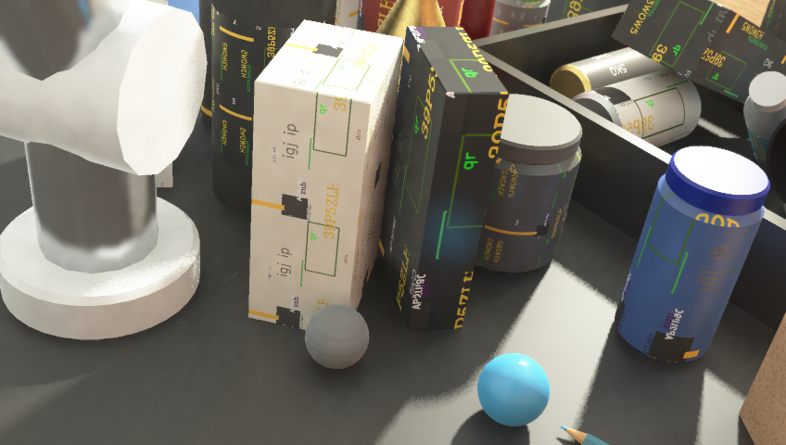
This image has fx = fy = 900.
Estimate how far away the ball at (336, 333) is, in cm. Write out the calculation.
Actual size ≈ 3.9 cm
Endpoints: (336, 304), (336, 368)
Size in pixels = 368 - 304 = 64 px
Distance = focal length * actual size / size in pixels = 900 * 3.9 / 64 = 54.8 cm
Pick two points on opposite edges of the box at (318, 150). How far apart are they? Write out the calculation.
Actual size ≈ 19.6 cm
Endpoints: (296, 327), (334, 25)
Size in pixels = sqrt((334 - 296)^2 + (327 - 25)^2) = 304 px
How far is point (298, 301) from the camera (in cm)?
57.7
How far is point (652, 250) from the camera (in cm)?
56.9
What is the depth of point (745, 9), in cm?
333.8
